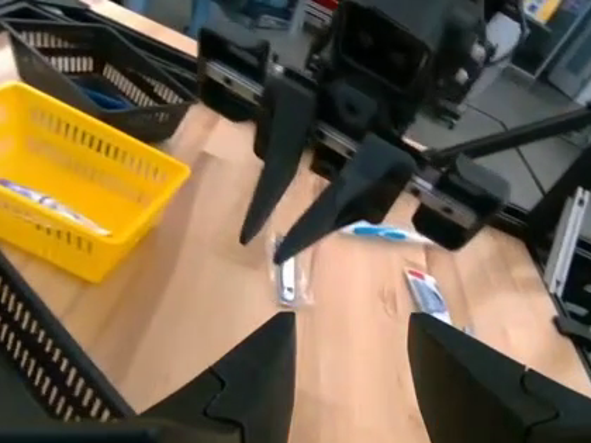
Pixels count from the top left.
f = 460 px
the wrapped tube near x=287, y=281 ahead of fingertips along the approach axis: 0.270 meters
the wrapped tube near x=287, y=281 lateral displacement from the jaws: 0.033 meters to the left
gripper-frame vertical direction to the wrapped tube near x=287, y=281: down
